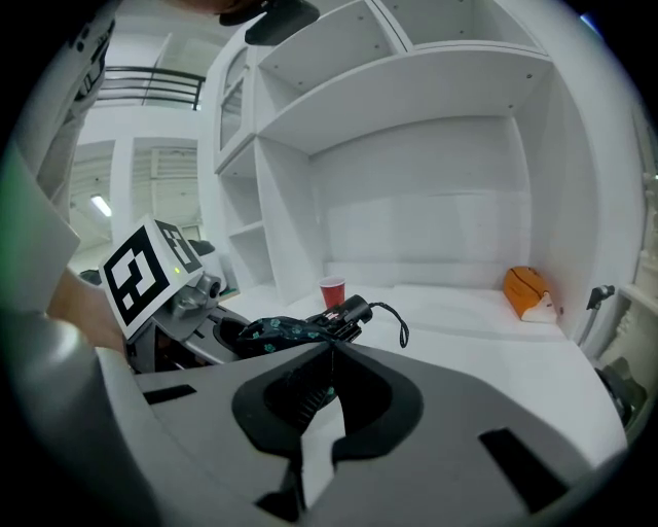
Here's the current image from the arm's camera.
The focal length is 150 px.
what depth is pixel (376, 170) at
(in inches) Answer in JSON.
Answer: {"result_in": 17.9}
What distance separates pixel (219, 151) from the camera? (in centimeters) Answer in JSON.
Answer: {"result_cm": 44.4}
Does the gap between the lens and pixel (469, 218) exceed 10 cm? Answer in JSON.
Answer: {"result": true}
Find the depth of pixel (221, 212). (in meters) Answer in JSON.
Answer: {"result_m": 0.532}
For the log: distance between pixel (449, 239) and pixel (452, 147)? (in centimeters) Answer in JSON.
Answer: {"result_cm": 27.3}
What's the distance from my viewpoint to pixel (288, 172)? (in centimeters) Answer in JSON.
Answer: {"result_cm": 45.4}
